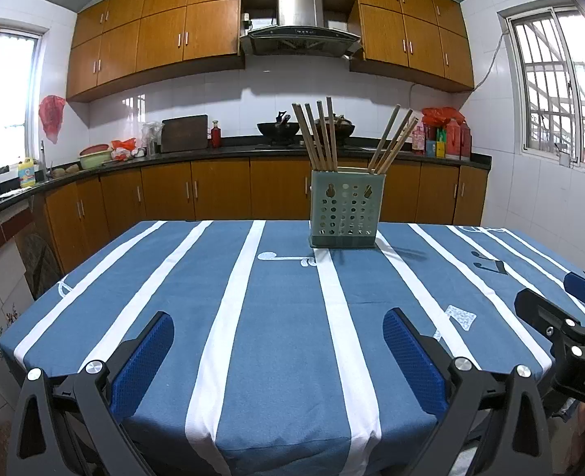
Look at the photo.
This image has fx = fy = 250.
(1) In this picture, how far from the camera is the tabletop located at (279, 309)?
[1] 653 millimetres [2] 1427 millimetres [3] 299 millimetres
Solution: 3
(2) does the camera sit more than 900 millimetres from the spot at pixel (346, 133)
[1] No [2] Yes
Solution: 2
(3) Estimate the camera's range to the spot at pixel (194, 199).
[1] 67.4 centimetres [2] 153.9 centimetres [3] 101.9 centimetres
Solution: 2
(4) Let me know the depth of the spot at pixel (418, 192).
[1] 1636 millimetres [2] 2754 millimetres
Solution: 1
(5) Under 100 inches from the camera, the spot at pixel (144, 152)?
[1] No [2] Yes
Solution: 2
